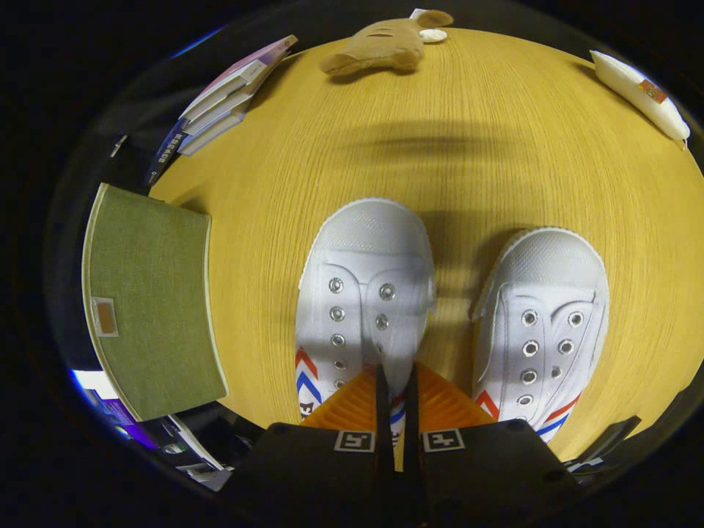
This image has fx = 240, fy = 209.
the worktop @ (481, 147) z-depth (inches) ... 6.2
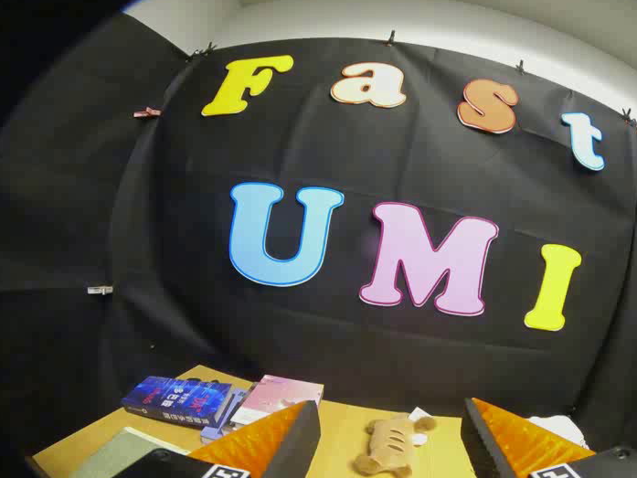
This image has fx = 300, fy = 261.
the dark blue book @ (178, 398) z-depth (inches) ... 22.5
